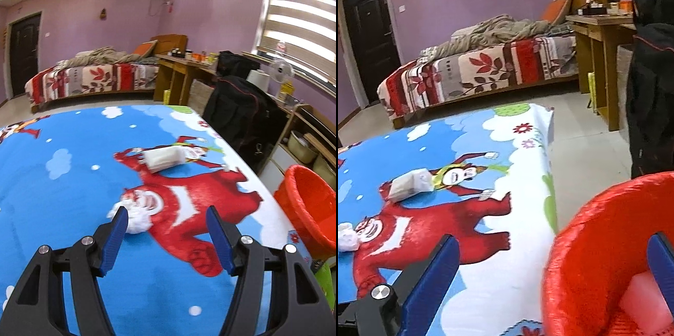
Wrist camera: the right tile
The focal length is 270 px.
Query: Would the pack at (410, 185) be farther from the viewpoint than the tissue at (342, 237)?
Result: Yes
Query: Need depth of the pink foam block at (644, 300) from the camera. (in centimeters)
Result: 25.3 centimeters
Query: Could you check if the spot at (394, 114) is closer to the camera than 150 centimeters?
Result: No
Query: Which has the lower depth value, the spot at (661, 66) or the spot at (526, 40)?
Result: The spot at (661, 66)
